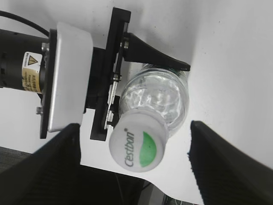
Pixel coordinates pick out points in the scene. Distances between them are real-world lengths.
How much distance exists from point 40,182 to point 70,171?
1.29 inches

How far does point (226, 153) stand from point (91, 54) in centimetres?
9.6

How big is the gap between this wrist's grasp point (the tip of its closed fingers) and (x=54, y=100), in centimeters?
5.8

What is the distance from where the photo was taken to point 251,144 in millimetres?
280

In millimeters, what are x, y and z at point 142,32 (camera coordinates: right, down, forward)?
(7, -78, 263)

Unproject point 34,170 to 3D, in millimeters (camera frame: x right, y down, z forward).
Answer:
(-36, 26, 74)

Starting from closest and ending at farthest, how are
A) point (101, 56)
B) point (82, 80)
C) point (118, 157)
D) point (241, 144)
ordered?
point (118, 157) < point (82, 80) < point (101, 56) < point (241, 144)

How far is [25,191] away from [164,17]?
234 mm

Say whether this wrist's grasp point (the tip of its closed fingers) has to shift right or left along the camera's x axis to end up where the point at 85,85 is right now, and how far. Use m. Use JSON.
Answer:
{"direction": "left", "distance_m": 0.033}

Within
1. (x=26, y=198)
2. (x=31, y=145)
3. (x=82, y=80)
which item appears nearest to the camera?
(x=26, y=198)

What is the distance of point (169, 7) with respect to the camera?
0.247 metres

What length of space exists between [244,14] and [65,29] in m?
0.201

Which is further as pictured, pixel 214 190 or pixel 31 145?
pixel 31 145

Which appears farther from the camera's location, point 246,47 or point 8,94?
point 8,94

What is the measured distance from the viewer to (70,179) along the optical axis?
104 millimetres

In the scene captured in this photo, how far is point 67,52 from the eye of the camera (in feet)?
0.421

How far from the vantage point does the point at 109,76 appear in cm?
19.9

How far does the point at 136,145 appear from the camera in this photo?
0.369 ft

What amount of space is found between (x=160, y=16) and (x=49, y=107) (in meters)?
0.175

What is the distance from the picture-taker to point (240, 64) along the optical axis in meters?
0.252

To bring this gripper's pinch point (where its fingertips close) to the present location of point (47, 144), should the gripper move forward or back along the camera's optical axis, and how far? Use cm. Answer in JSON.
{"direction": "back", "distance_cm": 2.9}

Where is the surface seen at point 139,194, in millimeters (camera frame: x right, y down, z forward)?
(5, 293, 617)

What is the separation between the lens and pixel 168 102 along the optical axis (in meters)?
0.163

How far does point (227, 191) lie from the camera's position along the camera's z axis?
7.7 centimetres

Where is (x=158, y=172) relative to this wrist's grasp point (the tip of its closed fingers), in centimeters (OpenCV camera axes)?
(3.4, 9.4, 20.1)

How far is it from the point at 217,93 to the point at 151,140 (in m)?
0.187

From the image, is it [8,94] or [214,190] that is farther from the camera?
[8,94]
